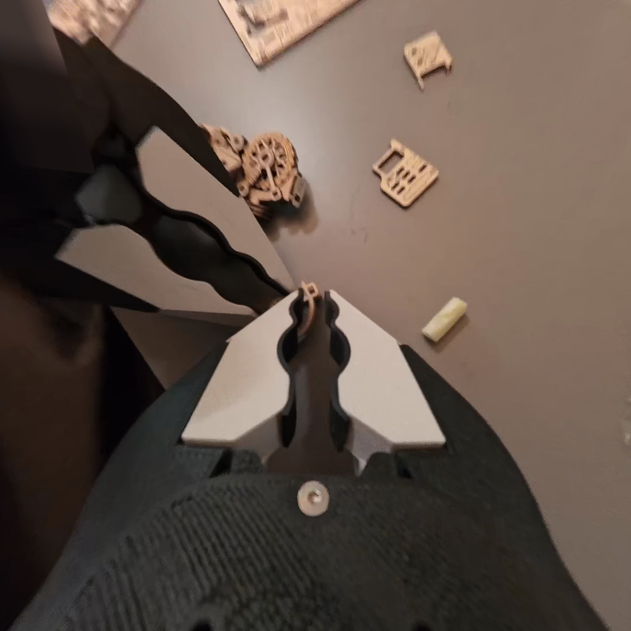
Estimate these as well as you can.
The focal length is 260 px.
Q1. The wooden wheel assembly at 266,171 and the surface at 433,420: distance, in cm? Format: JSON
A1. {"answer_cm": 16.0}

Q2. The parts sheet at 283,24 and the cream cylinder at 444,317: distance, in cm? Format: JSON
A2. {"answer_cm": 24.4}

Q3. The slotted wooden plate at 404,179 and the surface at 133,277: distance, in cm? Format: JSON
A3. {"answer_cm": 15.6}

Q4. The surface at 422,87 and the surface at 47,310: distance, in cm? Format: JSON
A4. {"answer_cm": 30.1}

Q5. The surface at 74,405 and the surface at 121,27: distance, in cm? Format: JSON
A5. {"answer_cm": 32.4}

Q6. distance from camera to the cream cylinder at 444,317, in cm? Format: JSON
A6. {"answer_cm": 13.9}

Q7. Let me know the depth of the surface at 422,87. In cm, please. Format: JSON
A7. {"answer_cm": 16.9}

